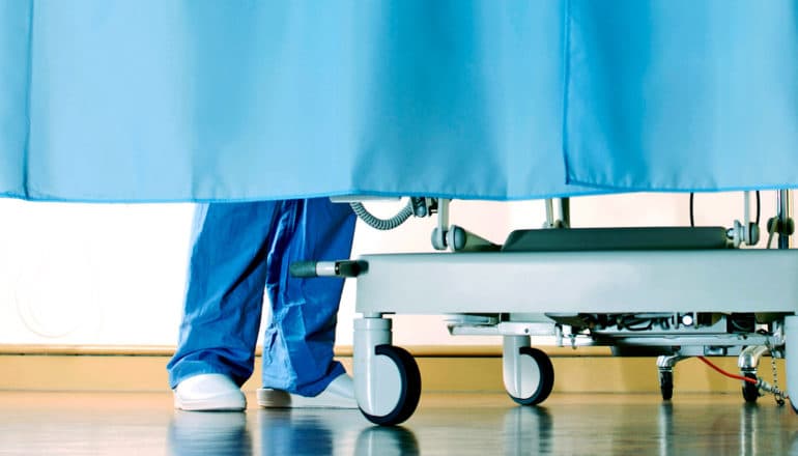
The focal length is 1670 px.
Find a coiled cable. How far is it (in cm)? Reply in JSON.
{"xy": [379, 221], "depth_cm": 364.2}
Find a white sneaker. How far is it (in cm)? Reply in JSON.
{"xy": [318, 401], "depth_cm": 395.8}
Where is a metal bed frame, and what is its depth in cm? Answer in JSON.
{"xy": [578, 302], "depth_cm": 313.6}
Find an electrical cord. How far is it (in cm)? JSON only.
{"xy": [727, 373], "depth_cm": 455.4}
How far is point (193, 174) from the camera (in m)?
2.987
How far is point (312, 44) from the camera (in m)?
2.967
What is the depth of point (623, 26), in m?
2.919
